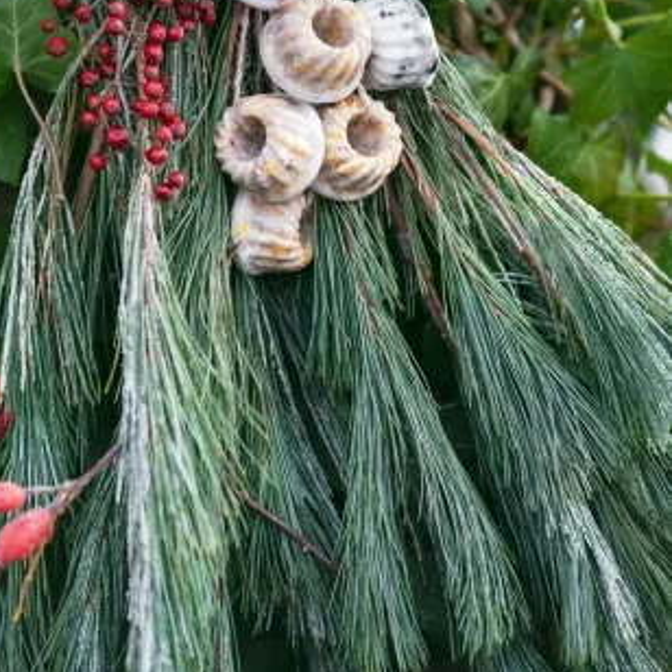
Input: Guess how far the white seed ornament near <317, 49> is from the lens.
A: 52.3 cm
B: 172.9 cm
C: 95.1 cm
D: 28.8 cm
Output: C
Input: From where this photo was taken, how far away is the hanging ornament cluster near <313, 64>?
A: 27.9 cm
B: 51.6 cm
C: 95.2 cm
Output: C
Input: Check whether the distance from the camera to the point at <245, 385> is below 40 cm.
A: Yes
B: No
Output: B
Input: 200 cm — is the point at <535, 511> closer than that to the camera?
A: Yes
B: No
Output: A
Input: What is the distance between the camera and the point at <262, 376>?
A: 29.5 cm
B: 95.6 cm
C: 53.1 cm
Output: B
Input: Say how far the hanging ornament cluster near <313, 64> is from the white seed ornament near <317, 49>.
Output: 0.6 cm
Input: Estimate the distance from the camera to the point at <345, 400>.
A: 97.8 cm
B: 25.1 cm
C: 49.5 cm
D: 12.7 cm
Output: A
